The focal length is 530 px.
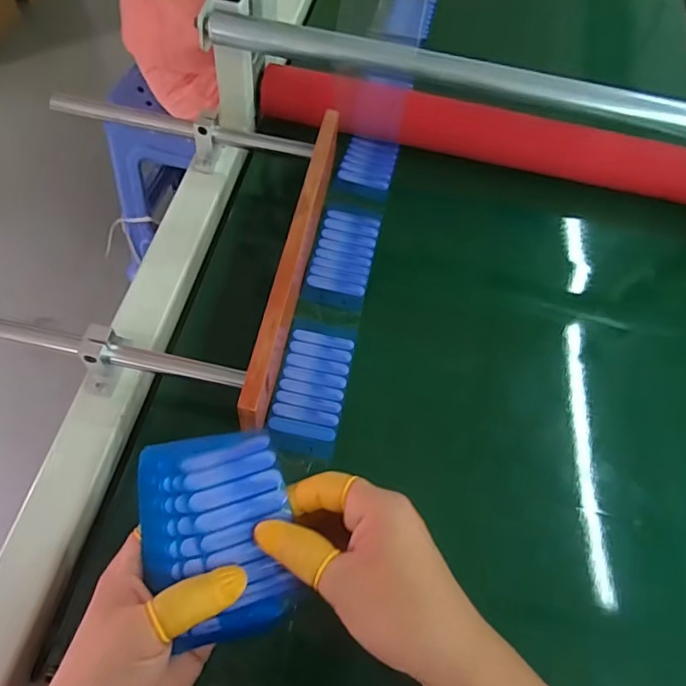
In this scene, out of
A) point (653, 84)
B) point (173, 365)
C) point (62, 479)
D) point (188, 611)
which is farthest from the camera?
point (653, 84)

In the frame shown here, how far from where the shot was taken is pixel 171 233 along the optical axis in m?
0.468

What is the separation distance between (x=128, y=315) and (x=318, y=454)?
0.631 feet

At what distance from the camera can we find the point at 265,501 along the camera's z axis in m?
0.295

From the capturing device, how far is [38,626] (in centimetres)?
31.8

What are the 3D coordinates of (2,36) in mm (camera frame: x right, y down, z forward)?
(-1200, -1074, 1876)

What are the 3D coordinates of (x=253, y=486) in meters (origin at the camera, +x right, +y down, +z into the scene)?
(-0.051, 0.081, 0.295)

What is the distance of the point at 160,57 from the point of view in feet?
2.825

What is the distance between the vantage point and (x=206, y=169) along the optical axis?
511 millimetres

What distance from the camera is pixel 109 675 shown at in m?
0.248

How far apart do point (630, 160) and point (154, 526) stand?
0.610 m

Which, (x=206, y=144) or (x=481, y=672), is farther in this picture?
(x=206, y=144)

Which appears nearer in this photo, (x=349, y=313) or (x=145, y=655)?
(x=145, y=655)

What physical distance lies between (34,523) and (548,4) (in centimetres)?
194.4

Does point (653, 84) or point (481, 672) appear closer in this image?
point (481, 672)

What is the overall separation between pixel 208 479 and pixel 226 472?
10 millimetres

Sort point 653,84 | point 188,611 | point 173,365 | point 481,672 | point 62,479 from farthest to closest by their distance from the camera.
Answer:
point 653,84 > point 173,365 > point 62,479 > point 188,611 > point 481,672

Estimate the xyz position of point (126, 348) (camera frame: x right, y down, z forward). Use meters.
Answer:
(-0.163, 0.005, 0.392)

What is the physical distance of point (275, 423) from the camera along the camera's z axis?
40.0 centimetres

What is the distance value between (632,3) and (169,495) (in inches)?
72.09

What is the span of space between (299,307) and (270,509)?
0.681ft

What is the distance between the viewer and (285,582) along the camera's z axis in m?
0.297

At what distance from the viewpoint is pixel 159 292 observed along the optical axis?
0.444 metres
